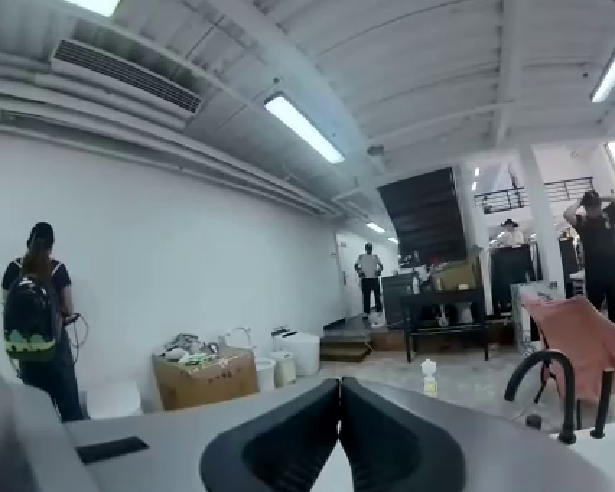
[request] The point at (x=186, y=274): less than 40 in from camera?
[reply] no
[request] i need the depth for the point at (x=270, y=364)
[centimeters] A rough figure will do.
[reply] about 203 cm
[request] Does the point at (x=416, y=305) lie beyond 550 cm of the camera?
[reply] no
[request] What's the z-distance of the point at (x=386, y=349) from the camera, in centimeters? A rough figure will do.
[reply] about 287 cm
